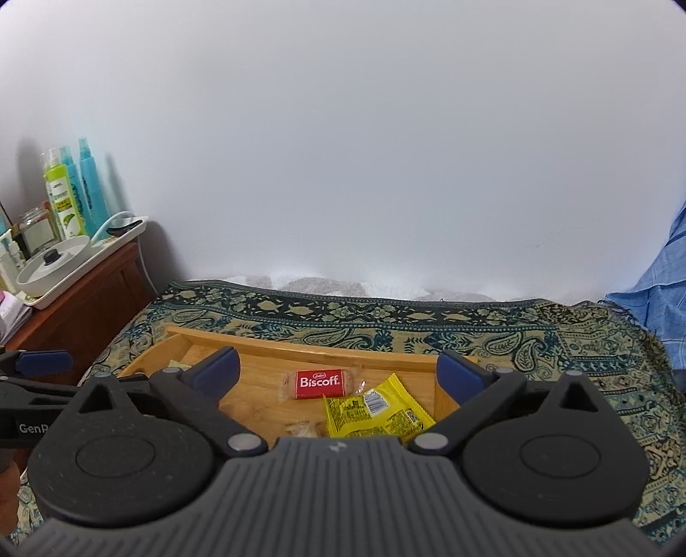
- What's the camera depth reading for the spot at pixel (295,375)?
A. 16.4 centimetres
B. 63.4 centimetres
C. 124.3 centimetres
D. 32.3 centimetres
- D. 32.3 centimetres
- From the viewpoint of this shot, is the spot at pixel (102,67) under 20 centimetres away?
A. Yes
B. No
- B. No
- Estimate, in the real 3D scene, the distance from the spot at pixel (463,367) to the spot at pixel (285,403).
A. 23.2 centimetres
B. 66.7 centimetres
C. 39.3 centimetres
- A. 23.2 centimetres
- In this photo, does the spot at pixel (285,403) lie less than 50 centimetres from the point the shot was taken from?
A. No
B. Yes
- B. Yes
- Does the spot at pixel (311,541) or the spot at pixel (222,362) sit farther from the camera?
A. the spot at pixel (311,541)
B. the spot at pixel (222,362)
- B. the spot at pixel (222,362)
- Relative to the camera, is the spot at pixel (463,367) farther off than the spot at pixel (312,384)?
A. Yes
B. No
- B. No
